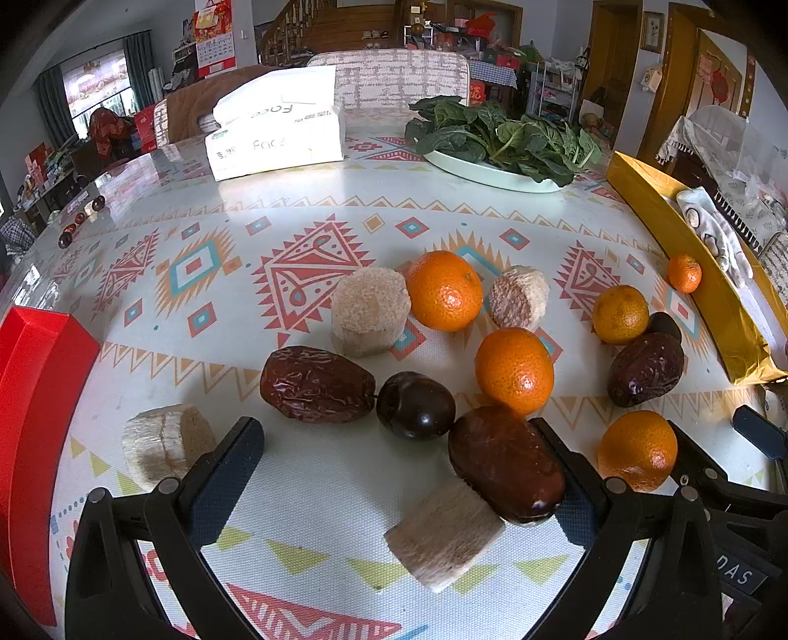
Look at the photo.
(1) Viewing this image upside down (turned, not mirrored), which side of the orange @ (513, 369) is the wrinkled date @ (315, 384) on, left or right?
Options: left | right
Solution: right
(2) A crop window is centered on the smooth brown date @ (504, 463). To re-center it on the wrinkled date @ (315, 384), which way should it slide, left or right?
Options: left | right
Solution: left
